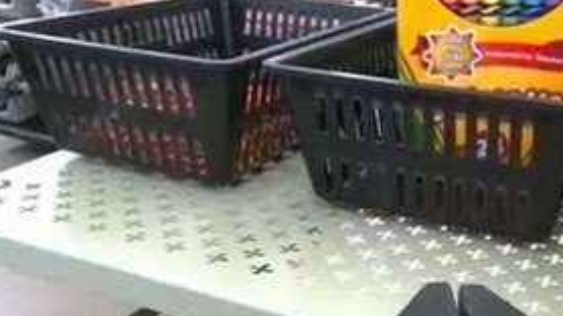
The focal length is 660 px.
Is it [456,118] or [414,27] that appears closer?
[456,118]

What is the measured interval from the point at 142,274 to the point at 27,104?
10.681 ft

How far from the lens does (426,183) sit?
0.695ft

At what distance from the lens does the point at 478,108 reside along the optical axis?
0.19m

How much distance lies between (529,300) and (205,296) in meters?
0.09

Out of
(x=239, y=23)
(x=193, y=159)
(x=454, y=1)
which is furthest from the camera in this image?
(x=239, y=23)

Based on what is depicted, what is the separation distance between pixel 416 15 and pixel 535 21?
43 mm

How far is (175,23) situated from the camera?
360 millimetres

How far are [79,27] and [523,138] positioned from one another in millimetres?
205

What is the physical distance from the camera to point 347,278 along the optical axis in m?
0.19

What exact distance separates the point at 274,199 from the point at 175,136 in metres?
0.04

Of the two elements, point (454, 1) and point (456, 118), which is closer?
point (456, 118)

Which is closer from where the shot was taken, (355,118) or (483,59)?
(355,118)

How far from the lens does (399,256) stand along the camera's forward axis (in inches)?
8.06

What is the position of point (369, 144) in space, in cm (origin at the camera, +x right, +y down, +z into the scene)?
(3.0, -0.4, 21.6)

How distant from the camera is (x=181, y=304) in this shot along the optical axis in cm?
19.8

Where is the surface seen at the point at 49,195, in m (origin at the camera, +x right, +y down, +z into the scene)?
(-0.084, 0.015, 0.262)

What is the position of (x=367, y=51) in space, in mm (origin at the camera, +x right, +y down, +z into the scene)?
(37, -44, 277)

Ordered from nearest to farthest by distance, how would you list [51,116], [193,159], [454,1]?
[454,1], [193,159], [51,116]

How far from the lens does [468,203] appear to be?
20.8 centimetres

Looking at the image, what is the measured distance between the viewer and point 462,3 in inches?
9.10

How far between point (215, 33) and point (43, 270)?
7.82 inches

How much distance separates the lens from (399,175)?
0.709 feet
